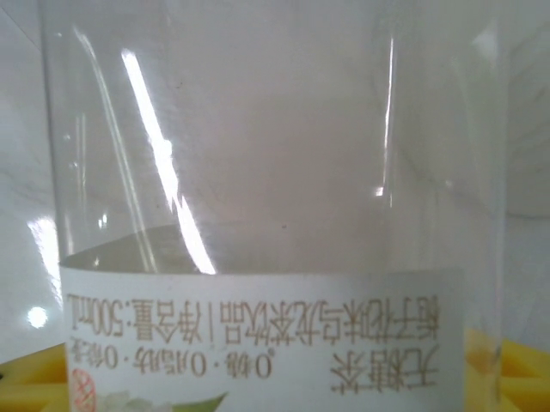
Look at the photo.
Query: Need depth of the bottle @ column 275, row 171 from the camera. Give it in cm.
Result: Around 22.6 cm
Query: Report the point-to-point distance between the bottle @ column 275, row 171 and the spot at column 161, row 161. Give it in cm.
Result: Around 7.6 cm
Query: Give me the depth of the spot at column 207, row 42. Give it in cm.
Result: Around 24.6 cm
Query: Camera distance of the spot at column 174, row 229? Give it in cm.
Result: Around 21.4 cm
